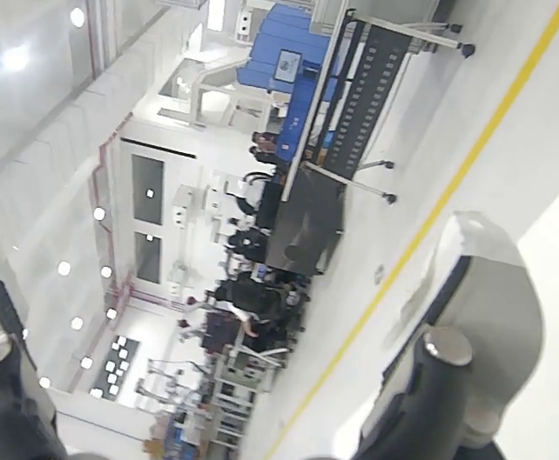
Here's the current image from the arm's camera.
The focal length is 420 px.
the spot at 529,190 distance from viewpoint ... 1.73 metres.
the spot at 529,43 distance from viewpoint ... 1.98 metres.
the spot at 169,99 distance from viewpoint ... 6.47 metres.
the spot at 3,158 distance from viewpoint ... 4.06 metres.
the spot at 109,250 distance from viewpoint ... 6.88 metres.
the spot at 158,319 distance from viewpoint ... 7.15 metres.
